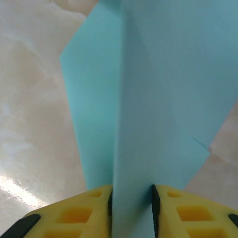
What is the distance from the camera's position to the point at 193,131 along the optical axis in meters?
0.11

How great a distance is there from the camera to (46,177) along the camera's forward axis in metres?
0.10

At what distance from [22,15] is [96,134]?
7.7 cm

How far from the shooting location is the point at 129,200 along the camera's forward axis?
0.309 feet

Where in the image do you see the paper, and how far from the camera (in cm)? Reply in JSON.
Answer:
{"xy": [173, 75], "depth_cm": 11.0}

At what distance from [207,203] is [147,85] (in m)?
0.07

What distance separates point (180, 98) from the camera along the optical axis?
10.9 centimetres

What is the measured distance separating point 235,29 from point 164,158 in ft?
0.29

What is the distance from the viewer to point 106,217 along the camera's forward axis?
2.97 inches

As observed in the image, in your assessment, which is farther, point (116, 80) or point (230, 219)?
point (116, 80)

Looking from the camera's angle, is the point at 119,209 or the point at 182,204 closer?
the point at 182,204

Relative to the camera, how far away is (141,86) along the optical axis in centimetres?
10.9

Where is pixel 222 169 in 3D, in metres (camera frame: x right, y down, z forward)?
(0.060, 0.030, 0.108)

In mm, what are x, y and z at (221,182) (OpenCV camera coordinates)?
(59, 37, 107)

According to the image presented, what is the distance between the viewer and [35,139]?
4.20 inches

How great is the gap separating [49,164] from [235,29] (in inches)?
5.20

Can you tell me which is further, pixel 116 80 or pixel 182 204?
pixel 116 80

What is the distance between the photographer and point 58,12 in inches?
4.39
